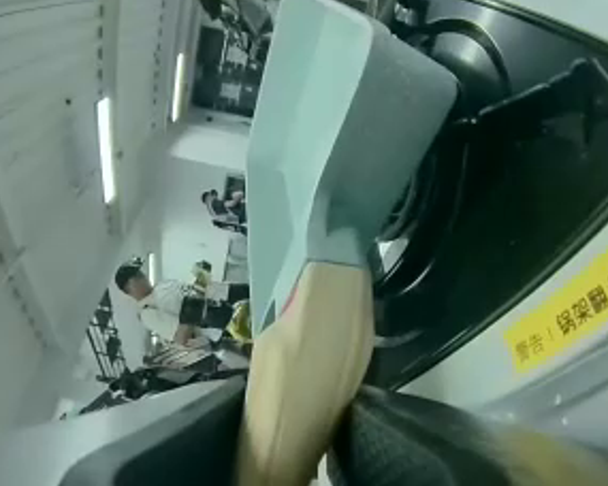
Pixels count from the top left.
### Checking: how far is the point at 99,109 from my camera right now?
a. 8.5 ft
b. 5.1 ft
a

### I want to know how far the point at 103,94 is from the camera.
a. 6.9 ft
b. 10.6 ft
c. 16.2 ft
b

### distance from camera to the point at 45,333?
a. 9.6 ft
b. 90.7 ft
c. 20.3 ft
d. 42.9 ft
a

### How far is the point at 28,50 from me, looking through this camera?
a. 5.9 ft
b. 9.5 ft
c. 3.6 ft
a

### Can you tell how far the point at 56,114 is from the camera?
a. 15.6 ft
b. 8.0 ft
b

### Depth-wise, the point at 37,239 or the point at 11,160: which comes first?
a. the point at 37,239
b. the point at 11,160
b

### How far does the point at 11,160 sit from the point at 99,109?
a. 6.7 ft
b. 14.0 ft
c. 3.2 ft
c

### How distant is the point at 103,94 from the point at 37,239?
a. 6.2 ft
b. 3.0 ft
a

